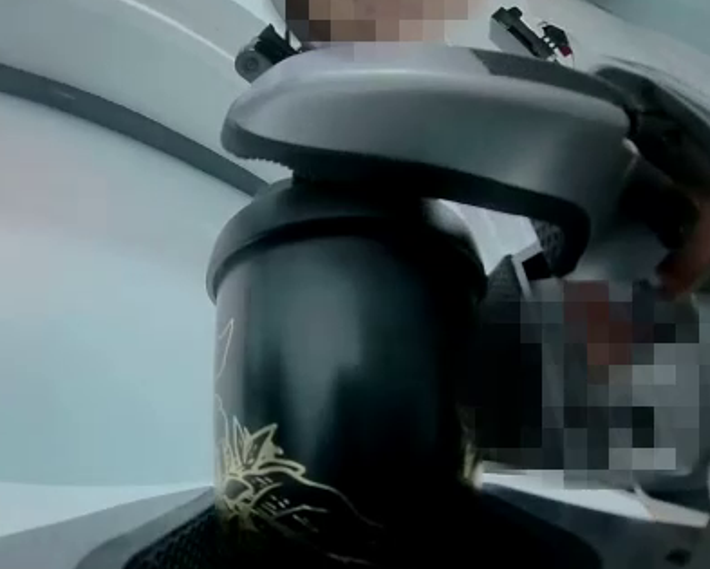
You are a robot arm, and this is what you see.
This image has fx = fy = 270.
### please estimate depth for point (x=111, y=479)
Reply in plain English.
From where the picture was taken, point (x=111, y=479) is about 0.416 m away.

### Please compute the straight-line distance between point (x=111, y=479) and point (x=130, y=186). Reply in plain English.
Taking depth into account, point (x=111, y=479) and point (x=130, y=186) are 0.836 m apart.

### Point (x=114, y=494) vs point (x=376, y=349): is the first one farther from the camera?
yep

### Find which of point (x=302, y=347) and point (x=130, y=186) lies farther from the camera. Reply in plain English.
Depth comparison of point (x=302, y=347) and point (x=130, y=186): the farther is point (x=130, y=186).

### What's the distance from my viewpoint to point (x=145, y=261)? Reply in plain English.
The distance from the camera to point (x=145, y=261) comes out to 0.691 m.

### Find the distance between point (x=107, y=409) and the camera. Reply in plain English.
From the look of it, point (x=107, y=409) is 0.483 m from the camera.

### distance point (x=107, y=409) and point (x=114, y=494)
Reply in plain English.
The direct distance between point (x=107, y=409) and point (x=114, y=494) works out to 0.224 m.

